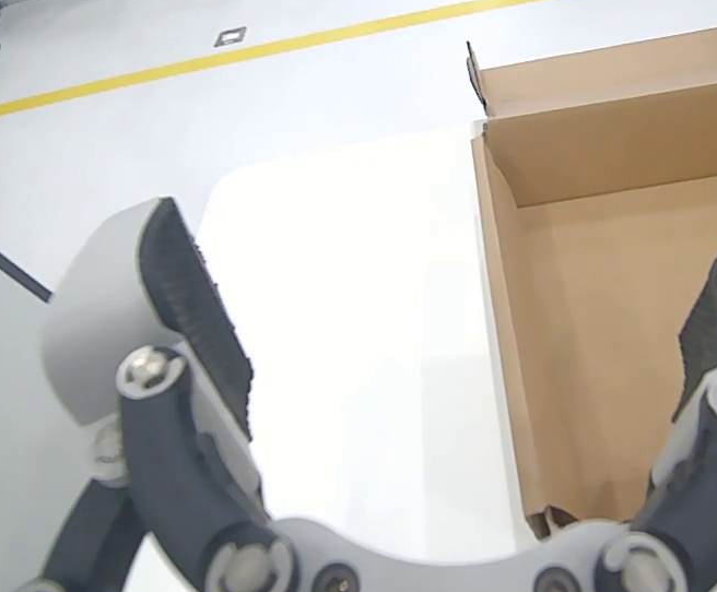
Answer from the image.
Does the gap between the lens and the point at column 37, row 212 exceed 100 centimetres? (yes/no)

Yes

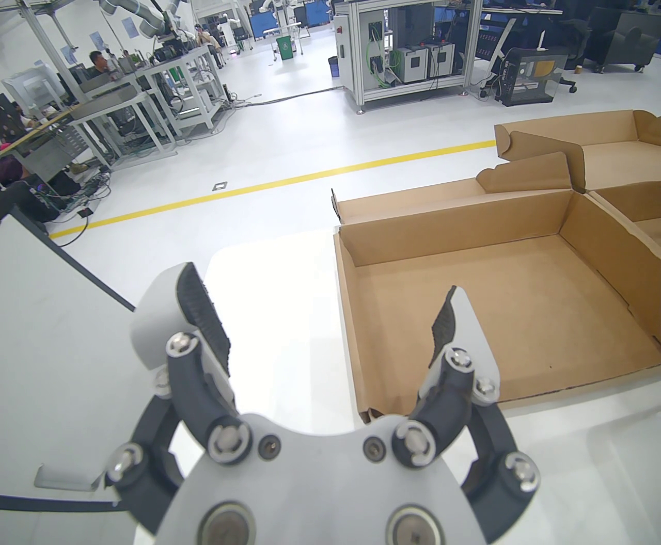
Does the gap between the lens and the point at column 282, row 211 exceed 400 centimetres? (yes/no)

No

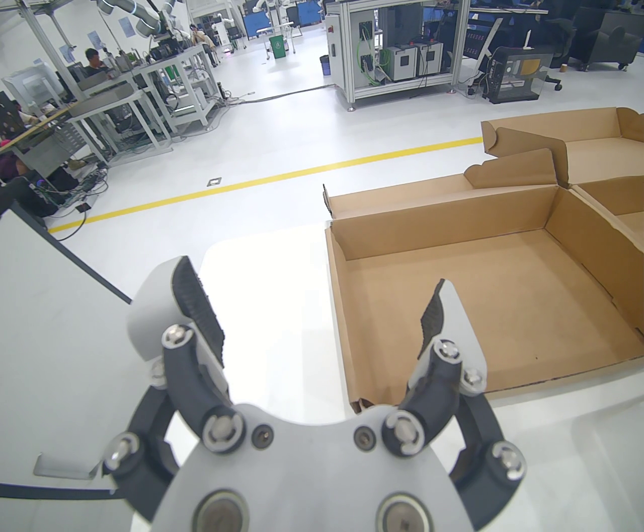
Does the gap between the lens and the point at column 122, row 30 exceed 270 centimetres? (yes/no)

Yes

